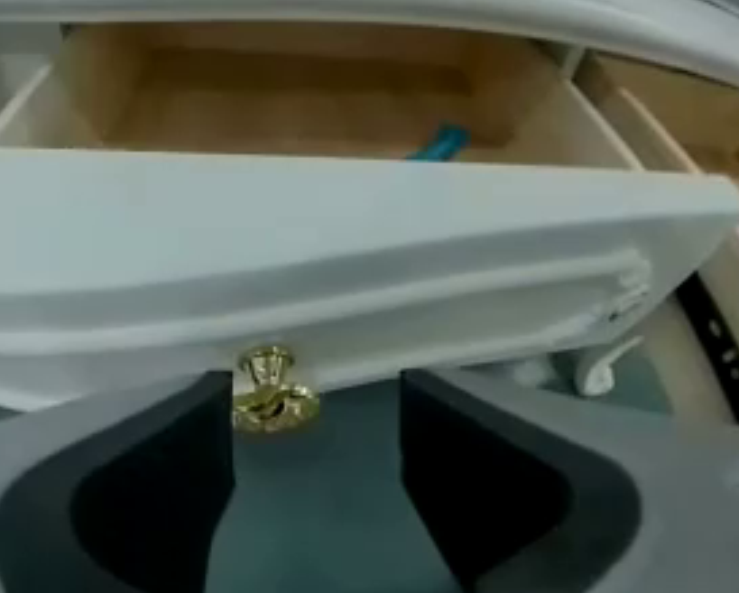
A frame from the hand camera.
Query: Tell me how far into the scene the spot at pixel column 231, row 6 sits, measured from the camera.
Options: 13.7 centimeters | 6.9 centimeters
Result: 13.7 centimeters
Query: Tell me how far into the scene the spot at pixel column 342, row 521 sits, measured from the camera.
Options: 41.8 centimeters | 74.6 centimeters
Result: 74.6 centimeters
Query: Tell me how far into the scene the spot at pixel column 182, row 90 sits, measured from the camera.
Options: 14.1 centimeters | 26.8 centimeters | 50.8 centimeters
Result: 26.8 centimeters
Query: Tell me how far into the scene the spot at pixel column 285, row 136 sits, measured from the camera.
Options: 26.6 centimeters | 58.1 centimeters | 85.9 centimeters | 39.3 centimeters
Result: 26.6 centimeters
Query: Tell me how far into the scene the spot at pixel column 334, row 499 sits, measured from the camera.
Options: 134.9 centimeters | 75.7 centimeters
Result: 75.7 centimeters
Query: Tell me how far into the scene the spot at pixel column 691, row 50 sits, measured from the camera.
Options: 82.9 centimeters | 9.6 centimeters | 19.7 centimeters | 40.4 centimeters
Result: 19.7 centimeters
